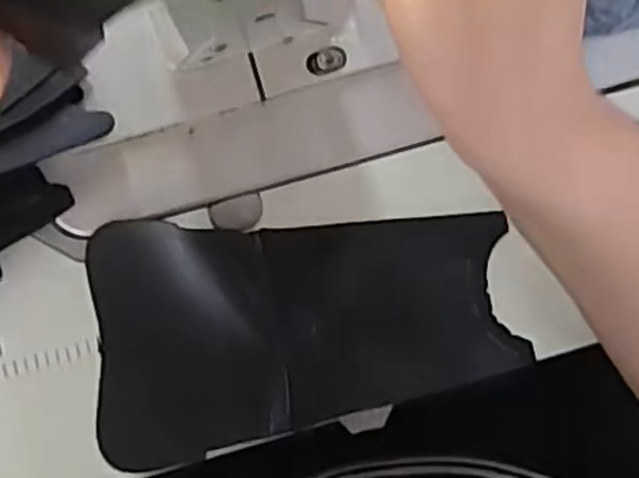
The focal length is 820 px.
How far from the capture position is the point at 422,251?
388mm

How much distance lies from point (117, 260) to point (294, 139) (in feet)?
0.33

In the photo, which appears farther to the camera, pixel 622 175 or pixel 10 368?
pixel 10 368

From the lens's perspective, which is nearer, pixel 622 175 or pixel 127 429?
pixel 622 175

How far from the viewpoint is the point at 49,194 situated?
38.9cm

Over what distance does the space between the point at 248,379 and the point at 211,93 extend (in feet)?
0.44

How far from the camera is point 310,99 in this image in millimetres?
386

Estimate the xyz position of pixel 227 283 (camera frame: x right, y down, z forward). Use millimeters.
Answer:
(-43, 21, 386)

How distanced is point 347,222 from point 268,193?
0.133ft

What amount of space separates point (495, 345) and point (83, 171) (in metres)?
0.21

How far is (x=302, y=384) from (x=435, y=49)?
209mm

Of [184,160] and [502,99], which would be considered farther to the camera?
[184,160]

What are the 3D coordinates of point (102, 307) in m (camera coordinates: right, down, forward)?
(-0.102, 0.032, 0.389)

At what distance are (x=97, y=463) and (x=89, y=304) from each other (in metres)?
0.07

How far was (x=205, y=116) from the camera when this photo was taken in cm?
39.0

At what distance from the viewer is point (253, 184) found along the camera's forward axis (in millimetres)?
397

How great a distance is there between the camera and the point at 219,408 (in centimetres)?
38.1

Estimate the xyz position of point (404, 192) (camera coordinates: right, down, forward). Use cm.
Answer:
(4.1, -2.2, 38.9)

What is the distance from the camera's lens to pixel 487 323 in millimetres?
383

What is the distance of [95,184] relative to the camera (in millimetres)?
390

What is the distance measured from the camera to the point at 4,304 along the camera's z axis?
390 millimetres
